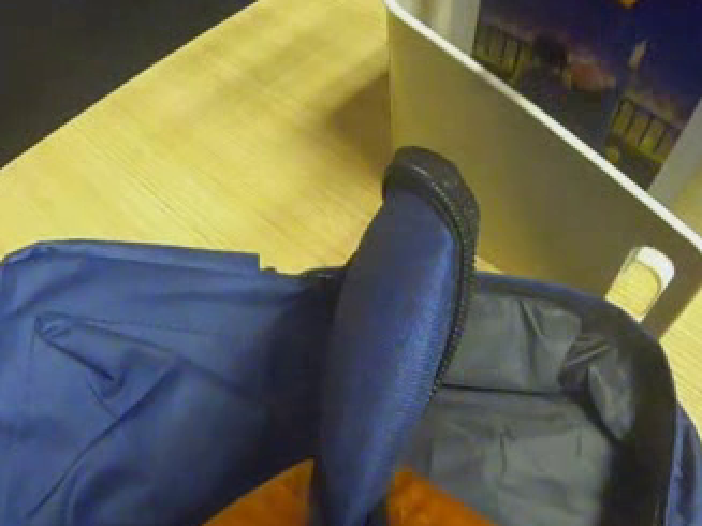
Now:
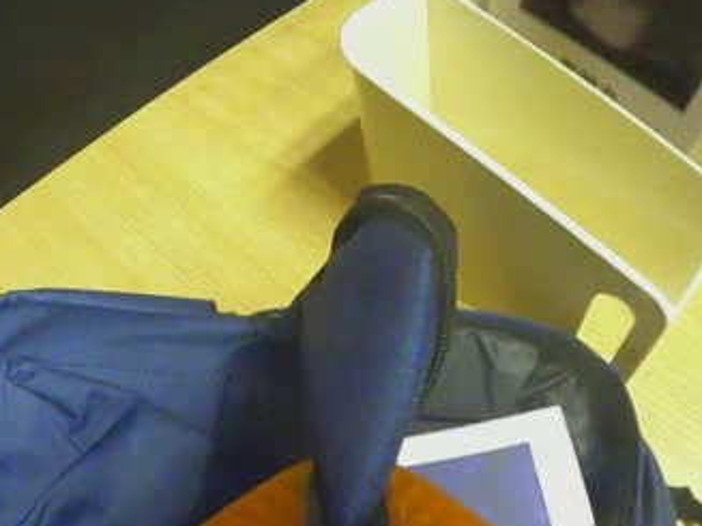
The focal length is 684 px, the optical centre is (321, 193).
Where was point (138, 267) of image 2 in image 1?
[151, 228]
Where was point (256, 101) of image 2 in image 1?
[268, 62]
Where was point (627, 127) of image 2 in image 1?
hidden
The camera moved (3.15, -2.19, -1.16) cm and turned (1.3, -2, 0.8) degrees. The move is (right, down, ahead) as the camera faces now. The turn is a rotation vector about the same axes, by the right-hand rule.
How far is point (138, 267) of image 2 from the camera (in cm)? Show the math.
Match in image 1: (151, 228)
Lens distortion: too large to triangulate
Estimated depth ~ 50.2 cm
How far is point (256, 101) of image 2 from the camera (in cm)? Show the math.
Match in image 1: (268, 62)
Lens distortion: too large to triangulate
Estimated depth ~ 59.8 cm
